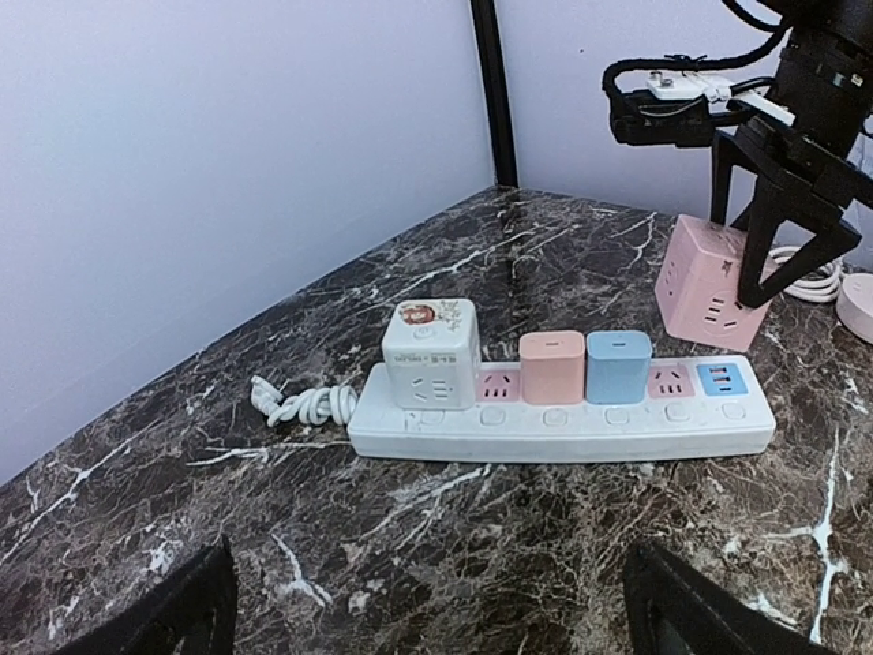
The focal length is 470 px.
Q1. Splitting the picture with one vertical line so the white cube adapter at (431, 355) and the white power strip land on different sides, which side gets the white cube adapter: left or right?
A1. left

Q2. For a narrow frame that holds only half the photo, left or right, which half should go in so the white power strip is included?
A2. right

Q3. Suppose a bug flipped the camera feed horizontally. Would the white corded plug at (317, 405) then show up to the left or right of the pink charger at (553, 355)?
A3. right

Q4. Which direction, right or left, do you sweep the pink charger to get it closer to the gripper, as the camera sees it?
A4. left

